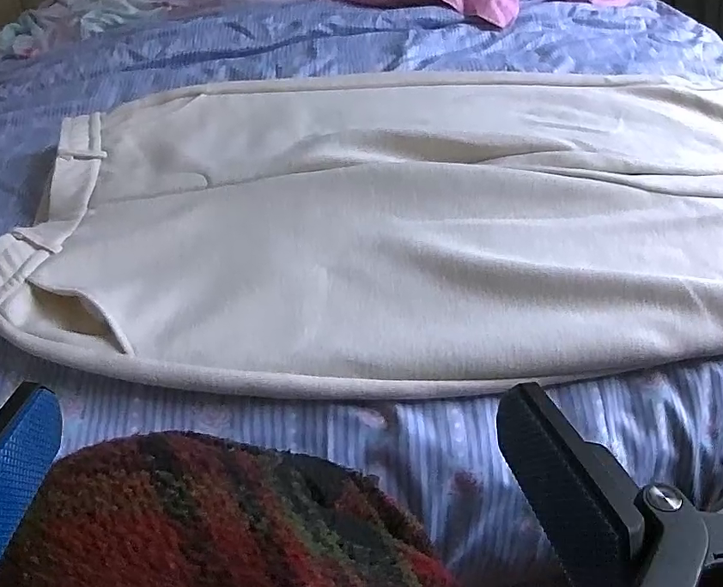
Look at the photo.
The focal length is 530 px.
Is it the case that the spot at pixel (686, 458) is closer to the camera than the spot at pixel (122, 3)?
yes
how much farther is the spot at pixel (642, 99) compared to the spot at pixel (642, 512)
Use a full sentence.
The additional distance from the camera to the spot at pixel (642, 99), beyond the spot at pixel (642, 512), is 0.519 meters.
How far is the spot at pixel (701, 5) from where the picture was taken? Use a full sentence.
Judging by eye, the spot at pixel (701, 5) is 1.594 meters from the camera.
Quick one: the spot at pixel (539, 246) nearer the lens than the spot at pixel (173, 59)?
yes
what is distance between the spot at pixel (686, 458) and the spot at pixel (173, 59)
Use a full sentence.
The spot at pixel (686, 458) and the spot at pixel (173, 59) sit about 0.793 meters from each other.
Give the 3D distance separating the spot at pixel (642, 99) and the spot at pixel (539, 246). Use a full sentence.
A straight line from the spot at pixel (642, 99) to the spot at pixel (539, 246) would be 0.369 meters long.
